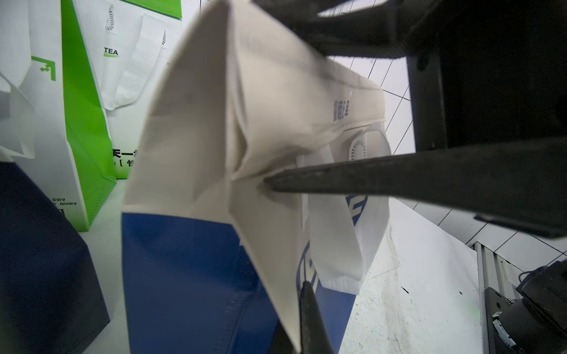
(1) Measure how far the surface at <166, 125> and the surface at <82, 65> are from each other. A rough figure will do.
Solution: 26 centimetres
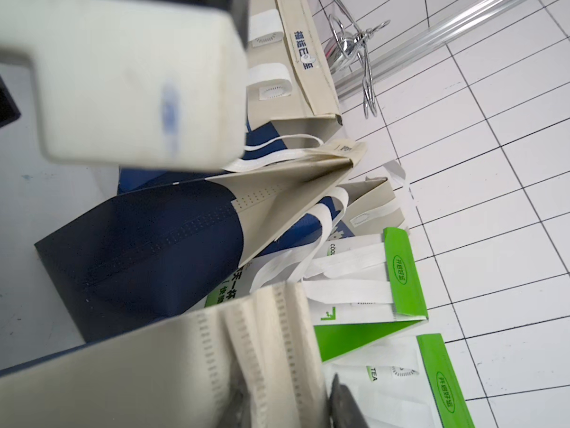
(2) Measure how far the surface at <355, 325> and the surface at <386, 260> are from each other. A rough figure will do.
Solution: 8 centimetres
